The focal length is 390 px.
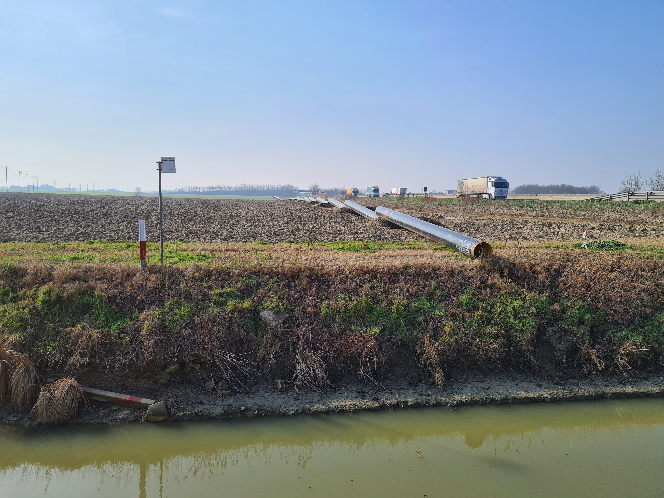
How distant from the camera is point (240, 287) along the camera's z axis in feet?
30.6

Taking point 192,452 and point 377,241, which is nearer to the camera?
point 192,452

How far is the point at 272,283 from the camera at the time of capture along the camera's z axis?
956 centimetres

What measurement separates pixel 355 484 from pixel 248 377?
3.23 m

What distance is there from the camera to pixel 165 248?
44.8 feet

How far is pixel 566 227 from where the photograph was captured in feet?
68.2

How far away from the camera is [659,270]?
10469 mm

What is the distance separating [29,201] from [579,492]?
59854mm

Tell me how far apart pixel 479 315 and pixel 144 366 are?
288 inches

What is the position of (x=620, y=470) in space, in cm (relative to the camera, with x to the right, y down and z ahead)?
(428, 329, 580)

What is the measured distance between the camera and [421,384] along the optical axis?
26.1ft

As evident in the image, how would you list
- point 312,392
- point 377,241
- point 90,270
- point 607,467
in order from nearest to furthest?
point 607,467, point 312,392, point 90,270, point 377,241

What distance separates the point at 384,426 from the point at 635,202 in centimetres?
3562

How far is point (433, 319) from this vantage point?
29.6 feet

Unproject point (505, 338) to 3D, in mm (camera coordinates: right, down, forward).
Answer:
(3908, 2013, 8797)

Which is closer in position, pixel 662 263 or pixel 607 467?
pixel 607 467

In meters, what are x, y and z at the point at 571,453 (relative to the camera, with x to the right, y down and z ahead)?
(3.82, 3.27, 6.22)

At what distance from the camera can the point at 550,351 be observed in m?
8.82

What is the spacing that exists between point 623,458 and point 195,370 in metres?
7.59

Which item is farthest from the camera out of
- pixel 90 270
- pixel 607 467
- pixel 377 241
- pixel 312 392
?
pixel 377 241

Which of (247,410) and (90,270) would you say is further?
(90,270)

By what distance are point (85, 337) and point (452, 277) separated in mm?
8389

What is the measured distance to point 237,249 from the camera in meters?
12.9
